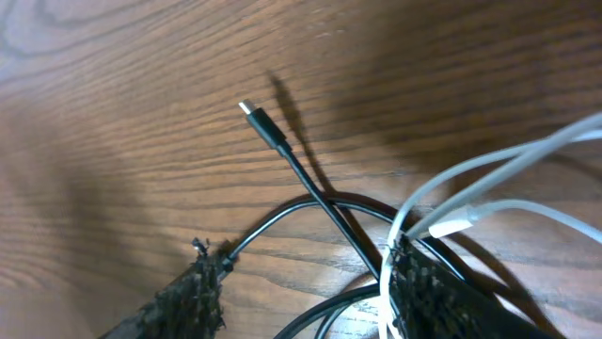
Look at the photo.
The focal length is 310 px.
**How far into the scene is the spot at pixel column 428, row 179, counting from the camera? A rough figure will do.**
13 cm

**What's the z-distance of the spot at pixel column 125, row 142 from the camera? A rough figure will do.**
23 cm

**For this image, determine the depth of the spot at pixel column 40, row 24. A rough figure will do.**
27 cm

**Tell me if the spot at pixel column 198, row 145 is beyond 10 cm from the camera.**
Yep

**closer to camera: the spot at pixel column 417, row 88 or the spot at pixel column 159, row 63?**
The spot at pixel column 417, row 88

